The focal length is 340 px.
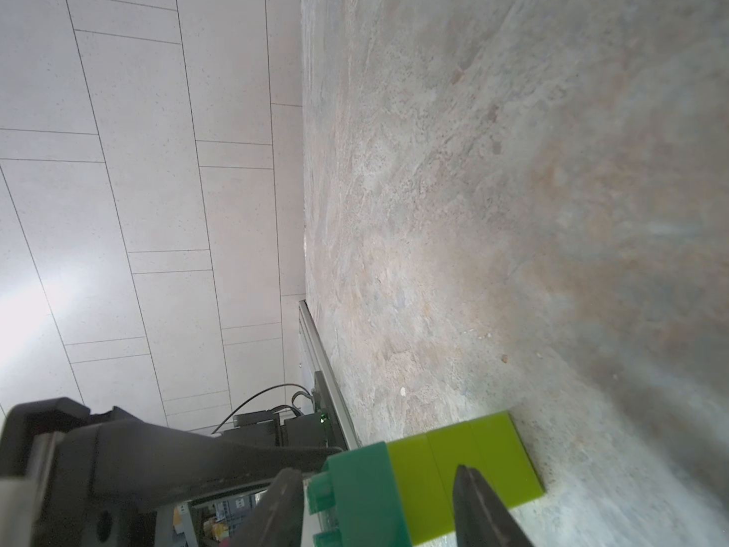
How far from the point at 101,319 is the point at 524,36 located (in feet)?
2.563

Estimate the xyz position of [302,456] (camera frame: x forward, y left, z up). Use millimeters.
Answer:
(165, 31, -85)

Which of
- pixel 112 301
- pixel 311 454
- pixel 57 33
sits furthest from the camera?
pixel 112 301

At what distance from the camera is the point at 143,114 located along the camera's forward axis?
21.83 inches

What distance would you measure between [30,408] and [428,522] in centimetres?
15.5

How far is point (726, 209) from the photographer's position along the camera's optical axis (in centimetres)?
7.1

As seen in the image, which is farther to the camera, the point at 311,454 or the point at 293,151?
the point at 293,151

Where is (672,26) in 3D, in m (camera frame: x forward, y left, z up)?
(0.079, -0.073, 0.054)

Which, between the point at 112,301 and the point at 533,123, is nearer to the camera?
the point at 533,123

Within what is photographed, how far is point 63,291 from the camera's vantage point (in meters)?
0.614

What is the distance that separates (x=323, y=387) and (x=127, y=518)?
0.403 meters

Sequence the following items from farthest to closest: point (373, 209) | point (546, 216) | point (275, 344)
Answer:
point (275, 344)
point (373, 209)
point (546, 216)

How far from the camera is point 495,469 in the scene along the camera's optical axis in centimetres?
12.5

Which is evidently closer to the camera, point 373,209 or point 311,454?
point 311,454

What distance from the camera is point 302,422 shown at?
18.35 inches

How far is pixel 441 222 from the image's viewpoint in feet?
0.595

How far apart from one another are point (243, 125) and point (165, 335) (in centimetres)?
41.8

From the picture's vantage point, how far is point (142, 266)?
0.636 metres

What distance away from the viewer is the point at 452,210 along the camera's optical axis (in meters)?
0.172

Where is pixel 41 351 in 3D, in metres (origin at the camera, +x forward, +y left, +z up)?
(0.637, 0.595, -0.135)

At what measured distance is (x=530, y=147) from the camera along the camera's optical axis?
0.121m

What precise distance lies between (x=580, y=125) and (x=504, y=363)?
0.088 m

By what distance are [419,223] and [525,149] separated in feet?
0.283
